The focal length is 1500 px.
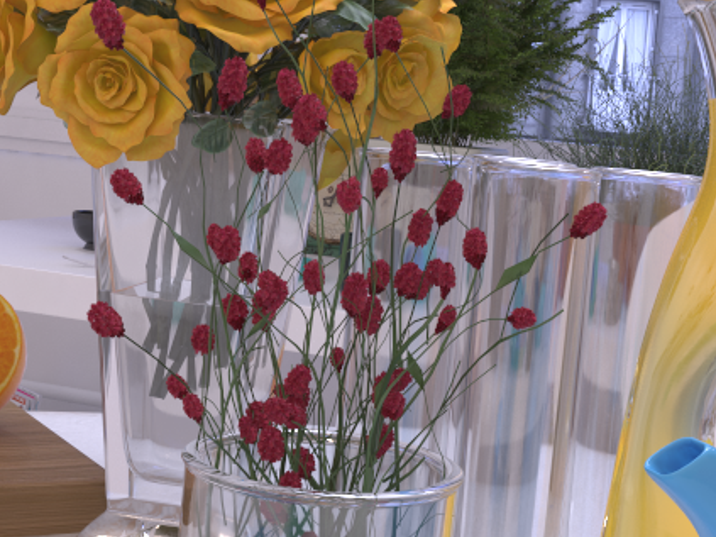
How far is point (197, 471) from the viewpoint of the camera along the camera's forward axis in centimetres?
39

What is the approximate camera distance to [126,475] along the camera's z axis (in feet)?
2.16

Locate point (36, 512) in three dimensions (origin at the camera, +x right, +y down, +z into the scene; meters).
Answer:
(-0.14, 0.11, 0.67)

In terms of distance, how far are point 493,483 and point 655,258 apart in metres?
0.11

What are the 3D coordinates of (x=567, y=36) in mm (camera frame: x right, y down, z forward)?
(286, -316, 2024)

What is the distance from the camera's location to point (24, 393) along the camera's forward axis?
2.51m

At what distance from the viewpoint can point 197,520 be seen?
0.39 m

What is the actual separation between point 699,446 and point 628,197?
260 mm

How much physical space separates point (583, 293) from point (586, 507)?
0.10 m

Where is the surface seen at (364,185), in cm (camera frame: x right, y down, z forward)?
(0, -3, 58)

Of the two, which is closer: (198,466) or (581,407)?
(198,466)

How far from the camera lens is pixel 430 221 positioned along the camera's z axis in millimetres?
413

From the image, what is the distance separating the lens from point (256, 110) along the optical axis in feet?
1.99

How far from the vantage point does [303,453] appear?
1.38 feet

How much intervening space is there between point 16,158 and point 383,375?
2.58 m

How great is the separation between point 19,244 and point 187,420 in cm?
135

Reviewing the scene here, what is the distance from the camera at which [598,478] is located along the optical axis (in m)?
0.59

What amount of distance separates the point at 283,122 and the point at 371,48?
18cm

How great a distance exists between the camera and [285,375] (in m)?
2.72
